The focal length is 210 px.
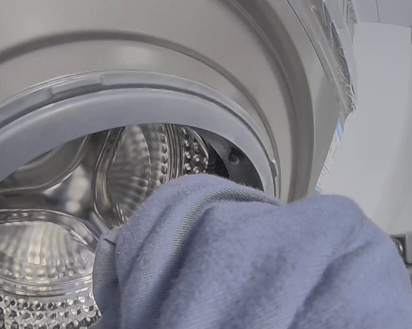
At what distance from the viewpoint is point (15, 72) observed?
0.056m

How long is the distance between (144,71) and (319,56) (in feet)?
0.597

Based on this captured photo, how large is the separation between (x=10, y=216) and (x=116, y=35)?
0.372 m

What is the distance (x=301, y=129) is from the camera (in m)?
0.217

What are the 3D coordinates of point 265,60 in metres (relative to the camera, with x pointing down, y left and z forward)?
(-0.077, -0.044, 0.153)

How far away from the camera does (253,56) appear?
0.471 feet

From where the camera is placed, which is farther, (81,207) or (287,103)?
(81,207)

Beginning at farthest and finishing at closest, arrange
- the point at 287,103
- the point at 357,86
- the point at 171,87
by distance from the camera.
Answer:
the point at 357,86
the point at 287,103
the point at 171,87

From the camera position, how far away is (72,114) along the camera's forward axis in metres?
0.070

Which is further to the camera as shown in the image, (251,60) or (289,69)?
(289,69)

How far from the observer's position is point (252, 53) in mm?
142

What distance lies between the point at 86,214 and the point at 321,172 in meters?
0.416

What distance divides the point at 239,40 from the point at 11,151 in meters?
0.136

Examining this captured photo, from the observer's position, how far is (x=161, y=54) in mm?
99

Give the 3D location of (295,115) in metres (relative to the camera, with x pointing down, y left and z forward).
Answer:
(-0.049, -0.087, 0.206)

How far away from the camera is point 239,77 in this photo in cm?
14.1

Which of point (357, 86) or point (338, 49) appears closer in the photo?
point (338, 49)

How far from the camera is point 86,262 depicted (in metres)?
0.382

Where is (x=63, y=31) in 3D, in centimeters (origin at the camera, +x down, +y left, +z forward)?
(-5.4, 5.1, 6.6)

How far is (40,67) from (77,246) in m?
0.415

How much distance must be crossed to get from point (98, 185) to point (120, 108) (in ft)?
1.100

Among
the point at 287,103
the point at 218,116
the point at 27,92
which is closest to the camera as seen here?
the point at 27,92

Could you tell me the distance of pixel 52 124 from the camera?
0.065 meters
